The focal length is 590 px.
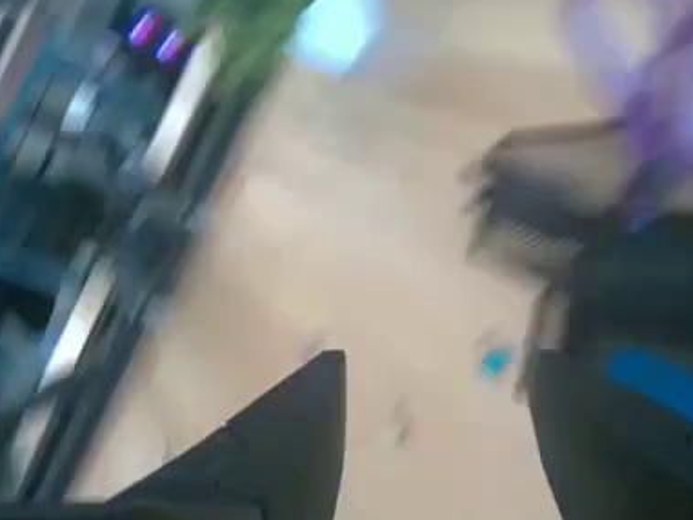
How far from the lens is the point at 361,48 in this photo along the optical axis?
1.687ft

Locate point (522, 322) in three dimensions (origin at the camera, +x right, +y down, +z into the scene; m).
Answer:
(0.100, 0.035, 0.325)

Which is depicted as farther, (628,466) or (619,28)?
(619,28)

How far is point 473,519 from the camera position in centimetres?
30.7

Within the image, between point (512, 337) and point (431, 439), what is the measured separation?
7.8cm

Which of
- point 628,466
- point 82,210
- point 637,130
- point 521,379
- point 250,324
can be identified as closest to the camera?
point 628,466

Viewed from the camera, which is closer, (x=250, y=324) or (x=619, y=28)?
(x=619, y=28)

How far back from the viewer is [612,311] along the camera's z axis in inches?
11.25

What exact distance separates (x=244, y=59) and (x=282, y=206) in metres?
0.13

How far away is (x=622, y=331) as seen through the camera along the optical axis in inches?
11.01

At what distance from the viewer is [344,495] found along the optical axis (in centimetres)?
37.7

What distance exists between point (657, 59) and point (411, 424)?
0.25m

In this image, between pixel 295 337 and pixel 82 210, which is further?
pixel 82 210

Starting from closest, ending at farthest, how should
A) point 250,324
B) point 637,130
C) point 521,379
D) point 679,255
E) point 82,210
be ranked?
1. point 637,130
2. point 679,255
3. point 521,379
4. point 250,324
5. point 82,210

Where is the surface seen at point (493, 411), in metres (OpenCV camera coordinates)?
(0.083, 0.085, 0.320)

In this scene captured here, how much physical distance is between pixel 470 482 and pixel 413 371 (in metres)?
0.08

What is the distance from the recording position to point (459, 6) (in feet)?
1.46

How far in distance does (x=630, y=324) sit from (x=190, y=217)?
0.47m

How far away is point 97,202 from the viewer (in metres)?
0.60

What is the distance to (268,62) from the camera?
0.45 metres

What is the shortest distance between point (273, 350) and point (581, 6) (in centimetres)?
32.9

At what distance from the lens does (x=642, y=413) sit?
0.07m

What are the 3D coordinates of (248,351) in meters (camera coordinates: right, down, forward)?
(-0.081, 0.077, 0.499)
